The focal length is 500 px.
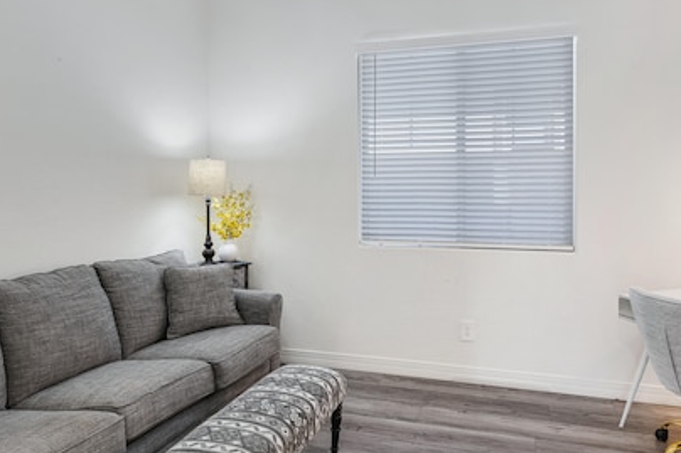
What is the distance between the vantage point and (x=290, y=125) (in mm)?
3819

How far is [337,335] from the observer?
380 centimetres

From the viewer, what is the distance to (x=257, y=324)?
3.23 m

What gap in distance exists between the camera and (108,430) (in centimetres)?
199

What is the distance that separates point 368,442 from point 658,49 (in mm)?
2892

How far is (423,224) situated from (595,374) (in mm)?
1502

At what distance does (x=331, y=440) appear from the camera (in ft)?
8.72

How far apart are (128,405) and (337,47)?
269cm

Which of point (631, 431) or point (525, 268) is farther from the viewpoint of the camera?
point (525, 268)

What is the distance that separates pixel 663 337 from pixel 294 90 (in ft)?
9.50

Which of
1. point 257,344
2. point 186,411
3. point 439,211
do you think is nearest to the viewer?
point 186,411

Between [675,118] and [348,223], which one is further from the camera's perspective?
[348,223]

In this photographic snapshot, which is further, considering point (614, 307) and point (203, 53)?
point (203, 53)

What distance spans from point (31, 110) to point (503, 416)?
3.09 meters

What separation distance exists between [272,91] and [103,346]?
214cm

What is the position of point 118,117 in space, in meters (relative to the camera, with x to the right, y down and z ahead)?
(-1.39, -0.70, 3.26)

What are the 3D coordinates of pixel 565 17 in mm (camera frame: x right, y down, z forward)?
(1481, -1373, 3065)

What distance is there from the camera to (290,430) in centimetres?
200

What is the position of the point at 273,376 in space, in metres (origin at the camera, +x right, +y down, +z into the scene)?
(-0.30, 0.70, 2.41)

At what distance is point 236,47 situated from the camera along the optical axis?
3957 mm

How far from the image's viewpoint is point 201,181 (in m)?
3.58

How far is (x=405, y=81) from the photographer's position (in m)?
3.56

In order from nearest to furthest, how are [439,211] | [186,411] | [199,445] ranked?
1. [199,445]
2. [186,411]
3. [439,211]
